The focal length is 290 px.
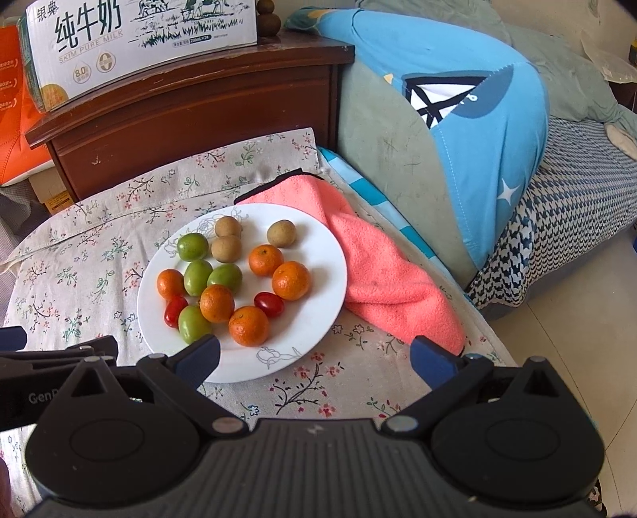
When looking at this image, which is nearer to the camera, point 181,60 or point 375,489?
point 375,489

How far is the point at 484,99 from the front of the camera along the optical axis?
0.613ft

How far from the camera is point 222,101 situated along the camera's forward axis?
34.8cm

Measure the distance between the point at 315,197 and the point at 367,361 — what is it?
0.587 ft

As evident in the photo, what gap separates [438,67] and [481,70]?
5.1 centimetres

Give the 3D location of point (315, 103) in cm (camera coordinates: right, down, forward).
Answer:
(0.2, -25.3, 40.5)

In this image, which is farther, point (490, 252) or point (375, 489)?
point (490, 252)

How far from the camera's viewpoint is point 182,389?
0.222ft

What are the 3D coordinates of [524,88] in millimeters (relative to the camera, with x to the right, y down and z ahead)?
(166, -142, 157)

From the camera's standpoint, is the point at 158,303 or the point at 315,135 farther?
the point at 315,135

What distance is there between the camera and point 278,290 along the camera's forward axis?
0.789 ft

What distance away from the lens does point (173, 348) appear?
221mm

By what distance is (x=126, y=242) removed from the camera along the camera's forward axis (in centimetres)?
31.9

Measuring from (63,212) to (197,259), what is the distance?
0.292m

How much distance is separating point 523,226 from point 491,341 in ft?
0.474

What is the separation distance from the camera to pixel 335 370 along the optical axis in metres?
0.226

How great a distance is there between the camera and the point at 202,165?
0.372m
